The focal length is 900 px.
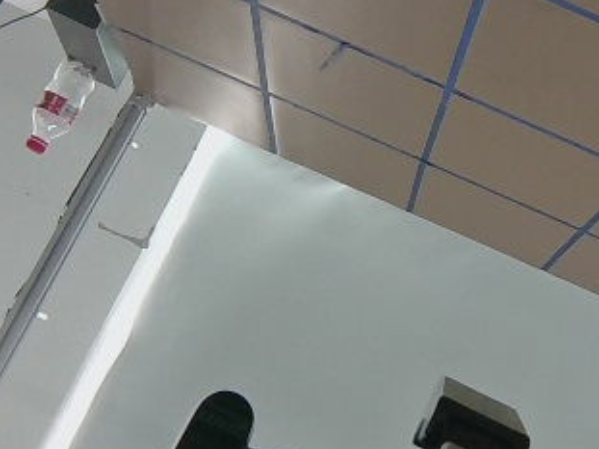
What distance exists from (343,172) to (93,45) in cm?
43.0

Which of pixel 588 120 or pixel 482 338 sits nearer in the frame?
pixel 588 120

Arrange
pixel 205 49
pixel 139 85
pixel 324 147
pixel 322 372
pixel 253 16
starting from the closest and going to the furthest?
1. pixel 253 16
2. pixel 205 49
3. pixel 324 147
4. pixel 139 85
5. pixel 322 372

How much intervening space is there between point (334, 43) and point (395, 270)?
1.04m

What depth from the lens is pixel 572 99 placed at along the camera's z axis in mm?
897

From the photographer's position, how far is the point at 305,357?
1.97 m

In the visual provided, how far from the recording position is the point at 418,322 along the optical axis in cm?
197.8

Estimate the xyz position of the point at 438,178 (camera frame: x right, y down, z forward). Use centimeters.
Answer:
(19.8, -6.7, 127.2)

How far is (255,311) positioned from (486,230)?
0.76 m

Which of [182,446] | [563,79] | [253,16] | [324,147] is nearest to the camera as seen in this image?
[182,446]

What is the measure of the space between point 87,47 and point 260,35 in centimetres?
46.6

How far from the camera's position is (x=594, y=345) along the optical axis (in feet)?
6.41

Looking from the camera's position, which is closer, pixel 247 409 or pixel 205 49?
pixel 247 409

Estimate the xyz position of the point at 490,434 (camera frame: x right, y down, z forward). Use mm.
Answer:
(56, 62, 256)

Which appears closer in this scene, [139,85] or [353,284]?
[139,85]

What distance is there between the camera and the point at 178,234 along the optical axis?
2027 mm

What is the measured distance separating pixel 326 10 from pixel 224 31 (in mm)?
210

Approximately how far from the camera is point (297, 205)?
205.1cm

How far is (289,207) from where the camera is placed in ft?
6.73

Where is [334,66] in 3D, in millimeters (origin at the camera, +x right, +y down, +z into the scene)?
(42, -189, 1083)

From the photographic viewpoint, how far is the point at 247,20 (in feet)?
3.52

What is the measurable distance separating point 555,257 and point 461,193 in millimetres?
203

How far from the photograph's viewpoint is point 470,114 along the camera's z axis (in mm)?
1037
